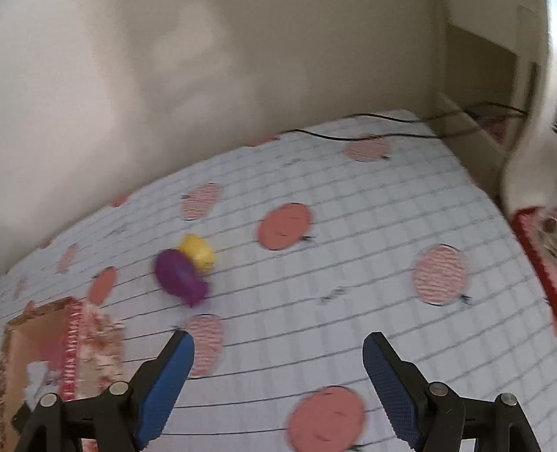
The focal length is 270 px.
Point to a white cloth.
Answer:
(359, 259)

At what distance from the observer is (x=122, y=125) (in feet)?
1.335

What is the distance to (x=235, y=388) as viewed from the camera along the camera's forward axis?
8.21 inches

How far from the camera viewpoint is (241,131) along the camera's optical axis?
47.1cm

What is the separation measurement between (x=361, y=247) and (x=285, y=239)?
84mm

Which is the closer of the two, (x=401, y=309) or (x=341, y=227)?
(x=401, y=309)

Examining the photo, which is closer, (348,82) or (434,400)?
(434,400)

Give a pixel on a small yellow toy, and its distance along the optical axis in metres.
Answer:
(197, 251), 0.273 metres

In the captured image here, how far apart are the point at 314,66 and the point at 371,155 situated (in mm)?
192

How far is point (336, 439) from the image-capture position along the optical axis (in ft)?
0.530

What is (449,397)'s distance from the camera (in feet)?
0.187

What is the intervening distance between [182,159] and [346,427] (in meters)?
0.501

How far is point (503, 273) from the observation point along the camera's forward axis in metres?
0.205

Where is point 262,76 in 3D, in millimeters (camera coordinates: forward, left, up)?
(403, 26, 255)

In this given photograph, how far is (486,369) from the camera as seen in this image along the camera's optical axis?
158 mm

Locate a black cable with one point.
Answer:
[353,139]

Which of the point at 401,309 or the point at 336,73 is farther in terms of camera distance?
the point at 336,73

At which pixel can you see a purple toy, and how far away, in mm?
[180,277], 253 mm

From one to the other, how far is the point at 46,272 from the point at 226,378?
48.7 cm

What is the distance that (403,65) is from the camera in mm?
392

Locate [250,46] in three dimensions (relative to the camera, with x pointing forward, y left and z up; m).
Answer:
(0.359, 0.044, 0.293)
